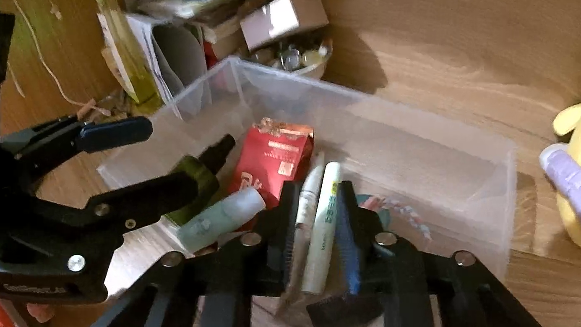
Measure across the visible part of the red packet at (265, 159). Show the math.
Physical size ≈ 6.0 cm
Edges: (241, 151), (306, 173)
Apparent size = √((306 − 241)² + (173 − 151)²) = 69 px
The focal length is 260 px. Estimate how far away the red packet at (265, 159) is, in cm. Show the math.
Depth = focal length × physical size / apparent size = 260 × 6.0 / 69 = 22.6 cm
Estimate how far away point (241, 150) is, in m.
0.222
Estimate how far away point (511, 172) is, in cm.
12.6
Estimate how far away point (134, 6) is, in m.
0.284
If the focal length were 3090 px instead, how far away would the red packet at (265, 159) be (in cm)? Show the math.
Depth = focal length × physical size / apparent size = 3090 × 6.0 / 69 = 268.7 cm
